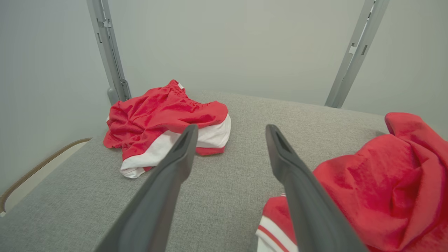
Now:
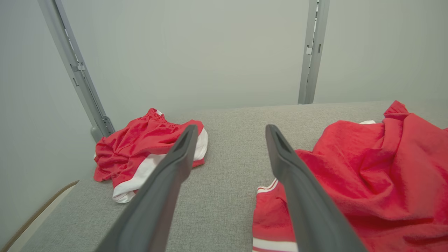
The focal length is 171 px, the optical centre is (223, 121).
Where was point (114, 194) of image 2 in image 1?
[123, 167]
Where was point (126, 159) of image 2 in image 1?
[141, 130]
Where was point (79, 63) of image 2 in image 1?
[106, 20]
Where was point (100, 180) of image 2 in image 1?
[110, 147]
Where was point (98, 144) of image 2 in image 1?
[113, 107]
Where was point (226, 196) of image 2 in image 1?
[244, 196]
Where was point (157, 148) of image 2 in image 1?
[176, 126]
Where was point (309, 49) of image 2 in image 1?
[353, 48]
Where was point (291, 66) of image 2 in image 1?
[329, 63]
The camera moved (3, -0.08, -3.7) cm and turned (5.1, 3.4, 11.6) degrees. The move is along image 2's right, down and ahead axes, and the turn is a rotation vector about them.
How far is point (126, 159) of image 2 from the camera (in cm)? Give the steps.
In image 1: (141, 130)
Lens distortion: small
With the camera's turn undone = (141, 130) rotated by (-5.1, -3.4, -11.6) degrees = (132, 164)
Disparity in x = 132 - 126 = 6 px, too small to triangulate
Estimated depth ≈ 30.5 cm
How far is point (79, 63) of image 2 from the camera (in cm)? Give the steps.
In image 1: (106, 20)
Lens distortion: too large to triangulate
Estimated depth ≈ 70.2 cm
